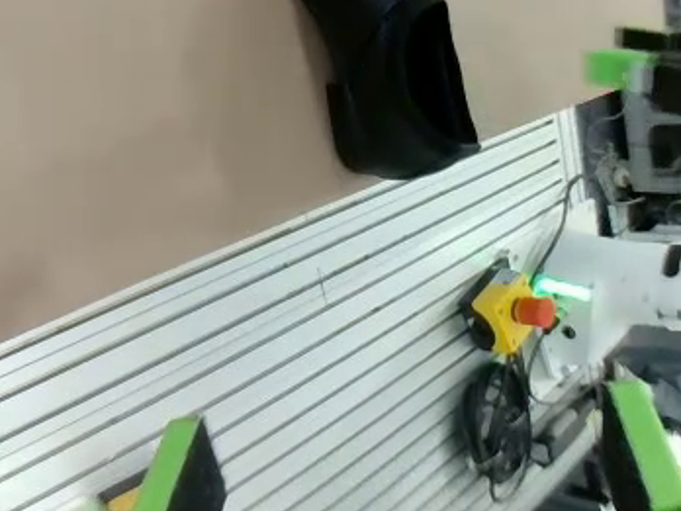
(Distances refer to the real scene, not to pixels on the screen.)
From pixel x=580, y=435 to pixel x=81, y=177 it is 0.917 m.
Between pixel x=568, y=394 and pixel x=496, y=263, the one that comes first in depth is pixel x=496, y=263.
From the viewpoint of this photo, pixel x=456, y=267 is 0.852 m away.
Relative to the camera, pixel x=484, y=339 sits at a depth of 0.881 m.
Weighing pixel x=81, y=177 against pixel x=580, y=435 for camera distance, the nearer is pixel x=81, y=177.
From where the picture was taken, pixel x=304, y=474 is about 0.716 m away.
